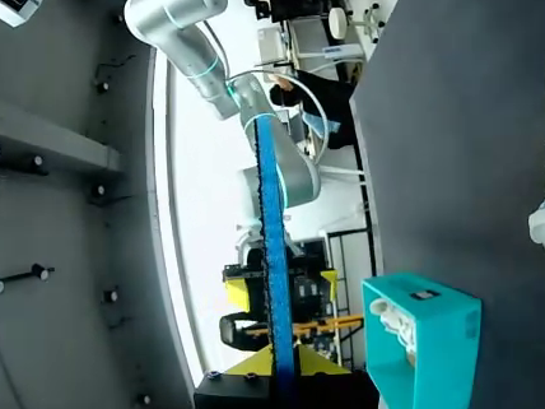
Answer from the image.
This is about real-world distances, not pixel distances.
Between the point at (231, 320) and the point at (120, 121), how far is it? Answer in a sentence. Measured point to point, the point at (120, 121) and the point at (231, 320) are 2.93 m apart.
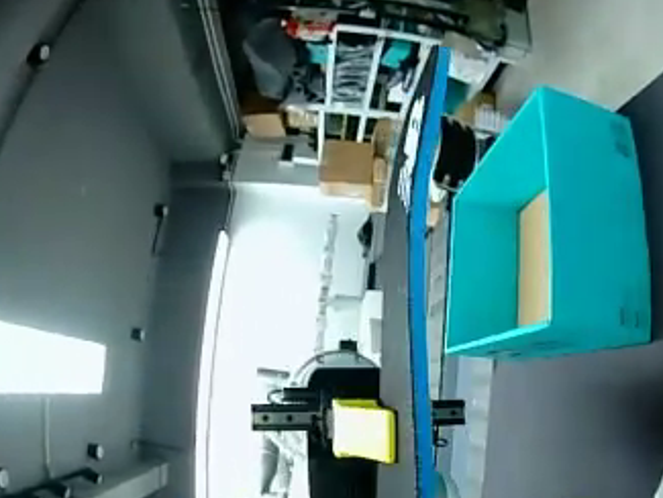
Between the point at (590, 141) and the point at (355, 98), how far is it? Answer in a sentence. Measured point to point, the point at (355, 98) and the point at (590, 141) are 3.72 m apart.
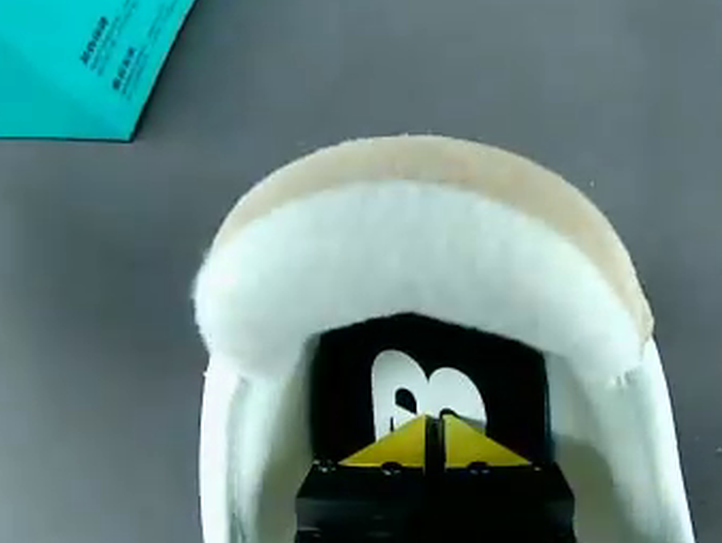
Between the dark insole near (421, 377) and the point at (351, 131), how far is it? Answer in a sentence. Measured point to point, the point at (351, 131) and the dark insole near (421, 377) are 0.09 m apart.
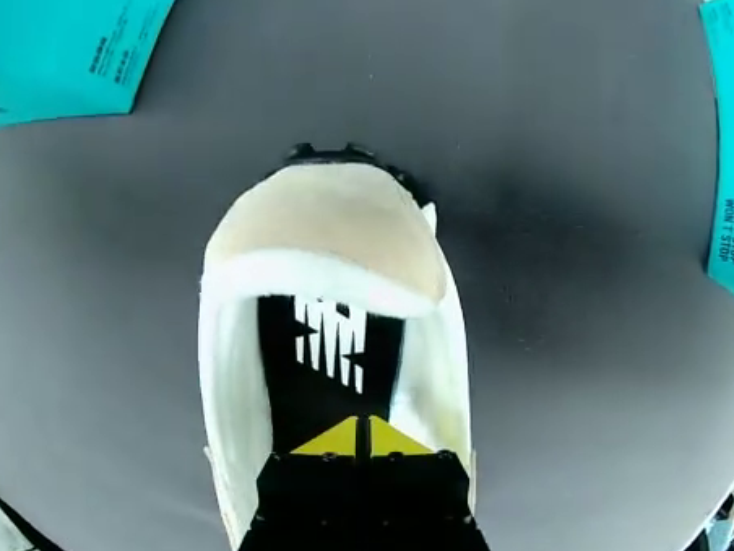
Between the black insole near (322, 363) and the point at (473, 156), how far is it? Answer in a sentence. Measured point to point, the point at (473, 156) and the black insole near (322, 363) are 0.13 m apart.
